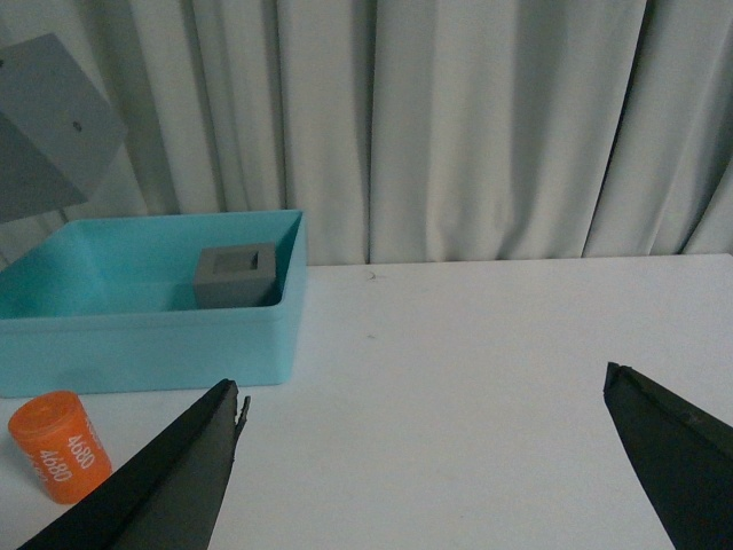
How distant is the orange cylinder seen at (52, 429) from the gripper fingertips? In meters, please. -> 0.338 meters
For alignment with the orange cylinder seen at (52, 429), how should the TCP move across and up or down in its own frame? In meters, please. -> Left: 0.237 meters, down: 0.187 meters
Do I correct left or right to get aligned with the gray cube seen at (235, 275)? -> Left
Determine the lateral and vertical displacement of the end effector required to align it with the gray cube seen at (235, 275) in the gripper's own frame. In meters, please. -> Left: 0.154 meters, down: 0.177 meters
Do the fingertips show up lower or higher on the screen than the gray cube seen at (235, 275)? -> Lower
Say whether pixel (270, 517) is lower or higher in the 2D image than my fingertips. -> Lower
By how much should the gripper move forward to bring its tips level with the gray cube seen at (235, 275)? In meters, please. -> 0.360 meters
